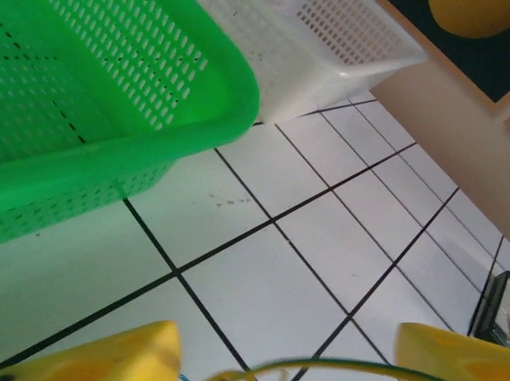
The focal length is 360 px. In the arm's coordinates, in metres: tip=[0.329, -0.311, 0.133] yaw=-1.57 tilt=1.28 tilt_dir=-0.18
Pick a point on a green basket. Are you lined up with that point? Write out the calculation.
Green basket: at (118, 84)
Going straight down, the gripper lands: below the image
Gap right in the image ≈ -0.090 m
Gap up in the image ≈ 0.216 m
Image right, in the arm's axes = (cos(yaw), sin(yaw)) = (cos(-1.57), sin(-1.57)) = (0.001, -1.000)
Image up, in the arm's axes = (-sin(yaw), cos(yaw)) = (1.000, 0.001)
Move = gap right * image right + gap up * image up = -0.090 * (0.001, -1.000) + 0.216 * (1.000, 0.001) = (0.216, 0.090) m
New position = tip + move = (0.329, -0.311) + (0.216, 0.090) = (0.545, -0.221) m
Length of the move = sqrt(0.216^2 + 0.090^2) = 0.234 m
Lined up (within 0.02 m)? 0.234 >= 0.02, so no
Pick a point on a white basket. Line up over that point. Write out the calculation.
White basket: at (315, 50)
Going straight down, the gripper lands: below the image
Gap right in the image ≈ 0.034 m
Gap up in the image ≈ 0.250 m
Image right, in the arm's axes = (cos(yaw), sin(yaw)) = (cos(-1.57), sin(-1.57)) = (0.001, -1.000)
Image up, in the arm's axes = (-sin(yaw), cos(yaw)) = (1.000, 0.001)
Move = gap right * image right + gap up * image up = 0.034 * (0.001, -1.000) + 0.250 * (1.000, 0.001) = (0.250, -0.034) m
New position = tip + move = (0.329, -0.311) + (0.250, -0.034) = (0.579, -0.345) m
Length of the move = sqrt(0.250^2 + (-0.034)^2) = 0.252 m
Already lined up (within 0.02 m)? 0.252 >= 0.02, so no
